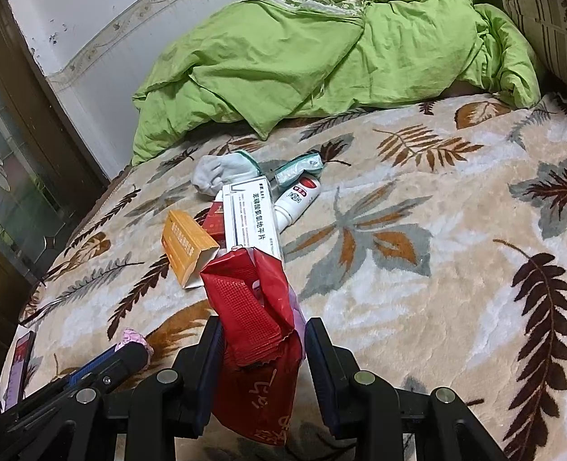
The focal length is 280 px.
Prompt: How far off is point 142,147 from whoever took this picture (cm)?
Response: Point 142,147 is at a depth of 69.3 centimeters.

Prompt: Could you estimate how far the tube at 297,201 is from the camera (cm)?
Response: Measured from the camera, the tube at 297,201 is 29.5 centimeters away.

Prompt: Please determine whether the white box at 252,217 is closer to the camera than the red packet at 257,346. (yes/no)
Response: No.

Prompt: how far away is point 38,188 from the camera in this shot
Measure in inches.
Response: Point 38,188 lies at roughly 27.9 inches from the camera.

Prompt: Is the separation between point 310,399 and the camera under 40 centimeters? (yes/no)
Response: Yes.

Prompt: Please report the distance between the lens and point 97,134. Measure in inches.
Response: The camera sees point 97,134 at a depth of 37.7 inches.

